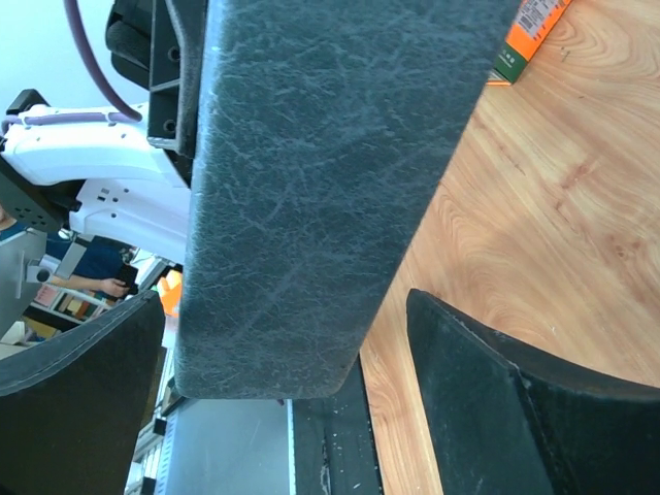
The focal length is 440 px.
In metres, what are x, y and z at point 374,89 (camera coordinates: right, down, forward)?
(0.010, -0.035, 0.100)

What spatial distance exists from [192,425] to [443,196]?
0.571 m

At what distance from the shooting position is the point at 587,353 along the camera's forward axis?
33.9 centimetres

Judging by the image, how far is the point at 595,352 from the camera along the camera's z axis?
0.334m

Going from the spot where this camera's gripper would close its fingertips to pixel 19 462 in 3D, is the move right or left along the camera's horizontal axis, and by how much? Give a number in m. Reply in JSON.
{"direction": "left", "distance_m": 0.028}

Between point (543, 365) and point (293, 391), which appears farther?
point (293, 391)

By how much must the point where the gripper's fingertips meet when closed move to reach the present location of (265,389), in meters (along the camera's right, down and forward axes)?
(-0.002, 0.034, 0.011)

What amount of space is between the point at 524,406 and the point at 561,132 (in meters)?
0.441

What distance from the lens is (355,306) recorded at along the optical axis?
142mm

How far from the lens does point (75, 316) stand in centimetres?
386.0

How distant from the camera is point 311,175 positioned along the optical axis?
0.111 m

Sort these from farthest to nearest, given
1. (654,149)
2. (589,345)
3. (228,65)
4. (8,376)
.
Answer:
(654,149) > (589,345) > (228,65) > (8,376)

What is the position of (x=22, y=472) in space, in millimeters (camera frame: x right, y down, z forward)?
(-49, 36, 66)

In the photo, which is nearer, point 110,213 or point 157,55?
point 157,55

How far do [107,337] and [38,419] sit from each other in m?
0.028

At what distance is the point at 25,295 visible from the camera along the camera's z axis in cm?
81.4

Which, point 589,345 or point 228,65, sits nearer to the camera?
point 228,65

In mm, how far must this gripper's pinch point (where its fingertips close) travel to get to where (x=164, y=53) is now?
115

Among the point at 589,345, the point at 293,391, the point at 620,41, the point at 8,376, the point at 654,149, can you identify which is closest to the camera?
the point at 8,376

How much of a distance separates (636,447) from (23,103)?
48.8cm

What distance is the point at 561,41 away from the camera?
20.05 inches

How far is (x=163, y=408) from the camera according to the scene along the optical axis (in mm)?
851

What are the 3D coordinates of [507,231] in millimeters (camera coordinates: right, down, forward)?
(170, -15, 444)

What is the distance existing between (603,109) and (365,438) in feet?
1.261

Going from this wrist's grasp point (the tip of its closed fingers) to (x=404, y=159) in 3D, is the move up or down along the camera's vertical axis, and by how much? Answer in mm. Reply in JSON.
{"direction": "up", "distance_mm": 39}

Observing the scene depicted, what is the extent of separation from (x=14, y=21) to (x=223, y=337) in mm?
732

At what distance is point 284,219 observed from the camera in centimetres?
11.7
